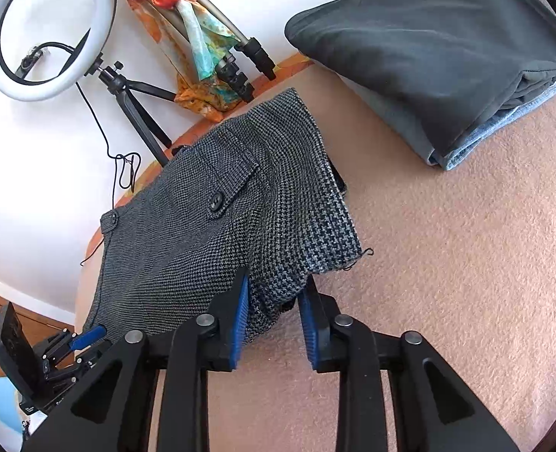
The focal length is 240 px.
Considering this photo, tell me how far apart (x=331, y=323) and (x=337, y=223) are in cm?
4.3

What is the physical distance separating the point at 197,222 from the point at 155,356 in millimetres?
154

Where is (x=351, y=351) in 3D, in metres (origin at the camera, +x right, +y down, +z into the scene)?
(0.023, 0.040, 0.064)

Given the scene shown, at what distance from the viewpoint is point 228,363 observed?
0.07 m

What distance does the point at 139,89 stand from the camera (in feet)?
0.86

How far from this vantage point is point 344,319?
3.15 inches

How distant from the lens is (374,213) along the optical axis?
5.68 inches

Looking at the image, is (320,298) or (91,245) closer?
(320,298)

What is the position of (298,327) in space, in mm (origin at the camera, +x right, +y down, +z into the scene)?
(14, 65, 140)

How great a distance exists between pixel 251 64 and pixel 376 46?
0.26 metres

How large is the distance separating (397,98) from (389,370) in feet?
0.40

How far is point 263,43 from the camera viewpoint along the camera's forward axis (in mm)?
283

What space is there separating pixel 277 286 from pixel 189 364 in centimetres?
5.7

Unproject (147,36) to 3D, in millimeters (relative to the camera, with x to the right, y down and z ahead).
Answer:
(-194, -284, 225)

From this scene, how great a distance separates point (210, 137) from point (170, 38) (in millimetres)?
182

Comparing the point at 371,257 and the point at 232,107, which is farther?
the point at 232,107

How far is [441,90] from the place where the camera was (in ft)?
0.23

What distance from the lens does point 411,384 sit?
50 mm

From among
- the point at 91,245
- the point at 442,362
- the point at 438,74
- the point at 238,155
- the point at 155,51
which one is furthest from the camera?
the point at 91,245

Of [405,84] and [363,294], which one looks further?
[363,294]

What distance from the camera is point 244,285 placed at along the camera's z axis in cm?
10.6

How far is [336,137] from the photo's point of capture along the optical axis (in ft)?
0.62

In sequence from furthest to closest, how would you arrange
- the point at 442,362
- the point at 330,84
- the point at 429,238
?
the point at 330,84 > the point at 429,238 > the point at 442,362
